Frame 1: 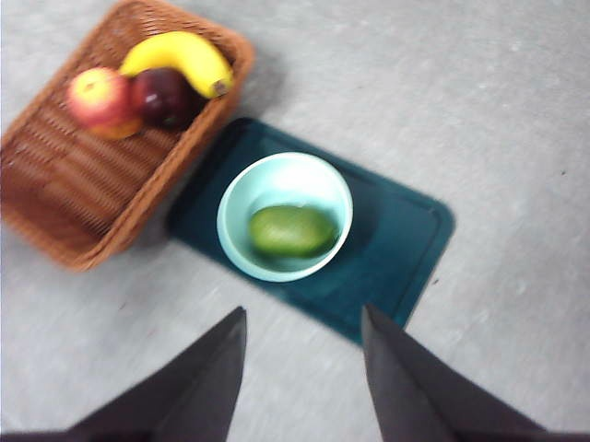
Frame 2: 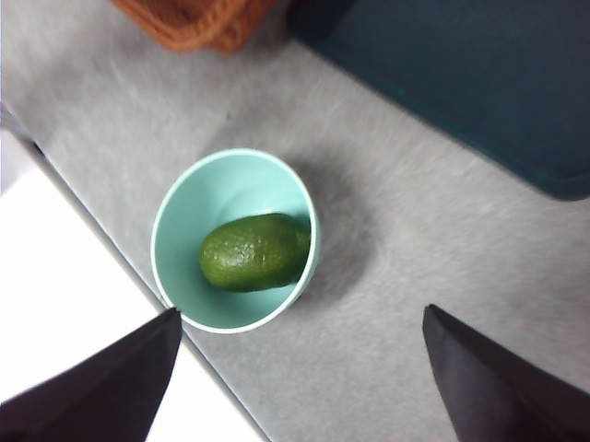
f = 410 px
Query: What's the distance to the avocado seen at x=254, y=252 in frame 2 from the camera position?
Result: 26.3 cm
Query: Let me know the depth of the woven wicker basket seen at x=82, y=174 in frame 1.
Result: 47.3 cm
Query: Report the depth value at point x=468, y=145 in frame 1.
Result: 43.0 cm
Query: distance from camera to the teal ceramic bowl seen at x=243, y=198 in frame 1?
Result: 39.7 cm
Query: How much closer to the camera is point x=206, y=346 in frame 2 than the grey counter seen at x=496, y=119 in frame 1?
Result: 11.5 cm
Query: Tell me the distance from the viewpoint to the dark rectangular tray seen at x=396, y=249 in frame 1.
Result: 40.2 cm
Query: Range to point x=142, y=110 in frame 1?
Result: 43.3 cm
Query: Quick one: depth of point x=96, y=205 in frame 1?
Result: 45.9 cm
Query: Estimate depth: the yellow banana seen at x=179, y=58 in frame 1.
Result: 42.4 cm
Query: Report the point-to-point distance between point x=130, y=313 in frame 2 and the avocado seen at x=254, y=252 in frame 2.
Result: 15.1 cm
